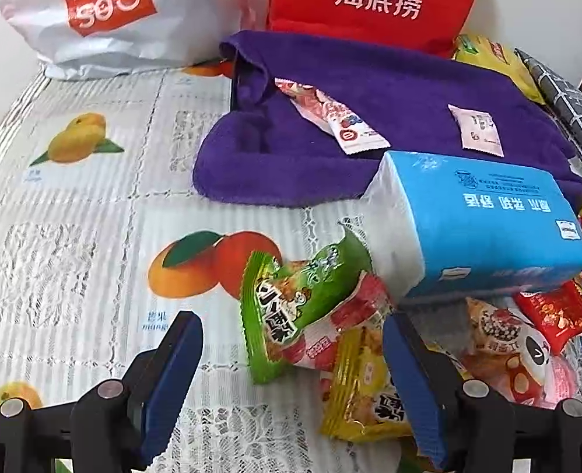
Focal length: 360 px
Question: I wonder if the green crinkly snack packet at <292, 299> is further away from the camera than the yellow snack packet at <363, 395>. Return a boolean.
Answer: true

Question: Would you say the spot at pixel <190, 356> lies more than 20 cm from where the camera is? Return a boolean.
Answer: false

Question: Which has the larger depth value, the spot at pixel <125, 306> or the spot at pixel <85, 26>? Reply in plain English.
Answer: Out of the spot at pixel <125, 306> and the spot at pixel <85, 26>, the one further from the camera is the spot at pixel <85, 26>.

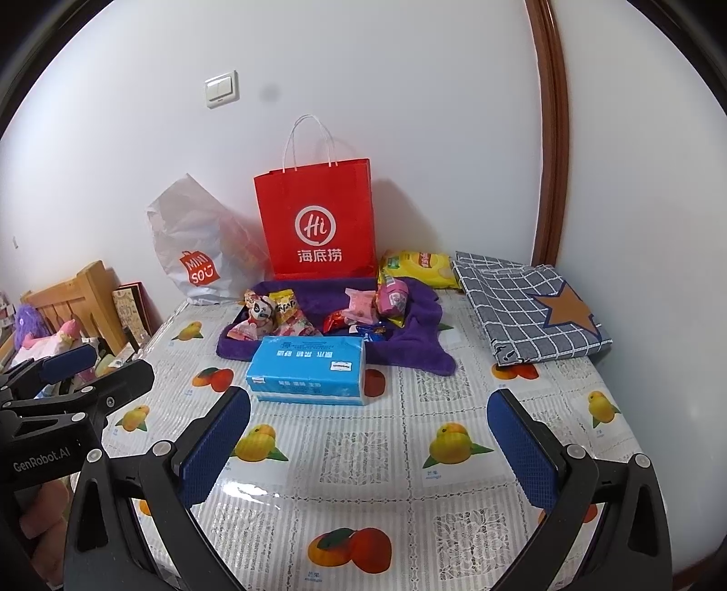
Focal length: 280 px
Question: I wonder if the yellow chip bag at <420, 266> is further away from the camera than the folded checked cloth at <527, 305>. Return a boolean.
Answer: true

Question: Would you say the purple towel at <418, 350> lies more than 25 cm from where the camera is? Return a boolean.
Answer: true

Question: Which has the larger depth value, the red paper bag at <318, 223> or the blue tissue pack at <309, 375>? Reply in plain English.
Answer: Out of the red paper bag at <318, 223> and the blue tissue pack at <309, 375>, the one further from the camera is the red paper bag.

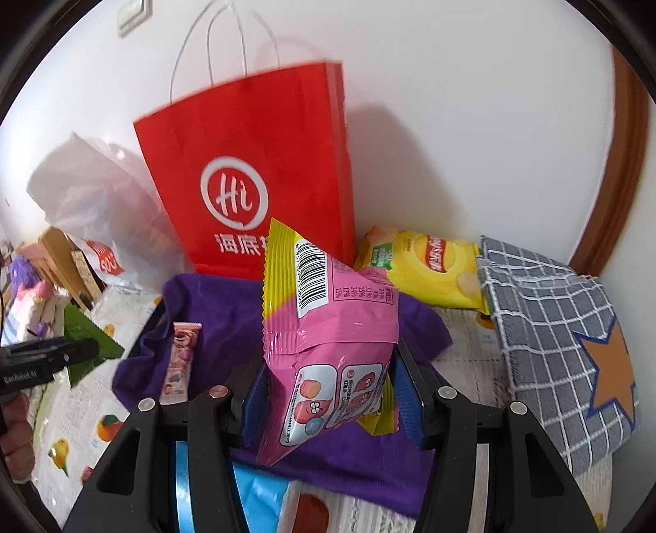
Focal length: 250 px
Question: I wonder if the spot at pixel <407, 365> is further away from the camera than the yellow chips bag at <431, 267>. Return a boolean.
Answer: false

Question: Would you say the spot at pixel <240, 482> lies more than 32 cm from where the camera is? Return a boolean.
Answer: false

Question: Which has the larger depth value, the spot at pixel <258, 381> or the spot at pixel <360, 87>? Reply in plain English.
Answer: Out of the spot at pixel <258, 381> and the spot at pixel <360, 87>, the one further from the camera is the spot at pixel <360, 87>.

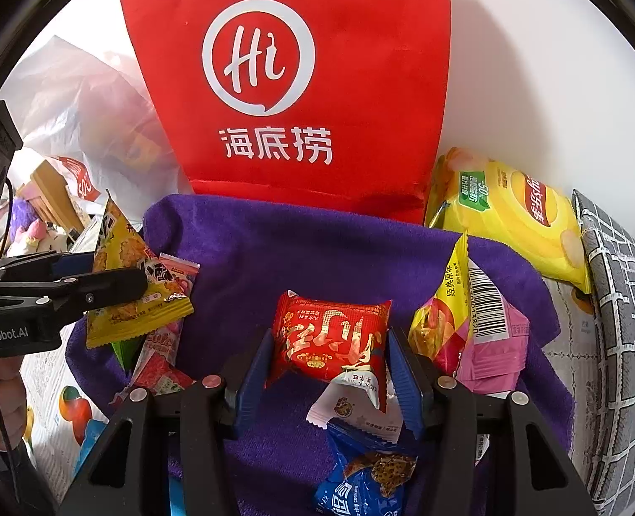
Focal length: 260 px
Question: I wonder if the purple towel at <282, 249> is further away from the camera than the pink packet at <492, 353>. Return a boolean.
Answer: true

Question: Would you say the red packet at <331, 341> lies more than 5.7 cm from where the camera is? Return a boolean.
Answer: true

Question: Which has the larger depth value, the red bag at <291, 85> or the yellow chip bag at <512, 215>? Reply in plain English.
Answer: Out of the red bag at <291, 85> and the yellow chip bag at <512, 215>, the one further from the camera is the yellow chip bag.

